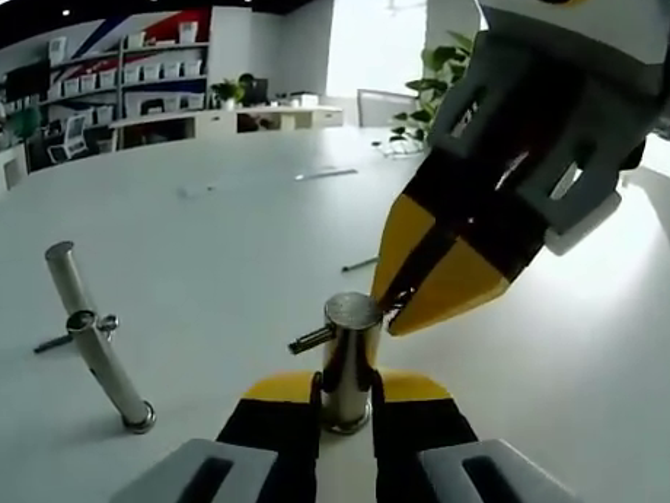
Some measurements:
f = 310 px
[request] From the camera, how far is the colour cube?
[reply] no colour cube in this image
